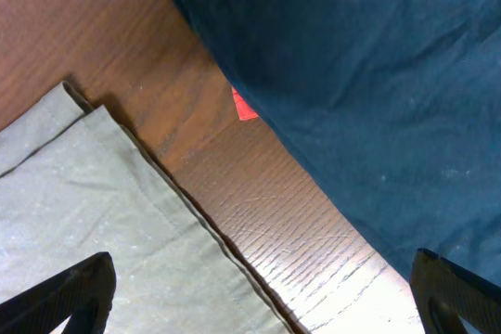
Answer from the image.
Question: How far should the end effector advance along its axis to be level with the navy garment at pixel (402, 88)?
Answer: roughly 134 mm

Question: How much do I need to move up or down, in my own frame, to center the gripper on the navy garment?
Answer: 35 mm up

Question: The navy garment sideways from the fingers: how far?
Answer: 95 mm right

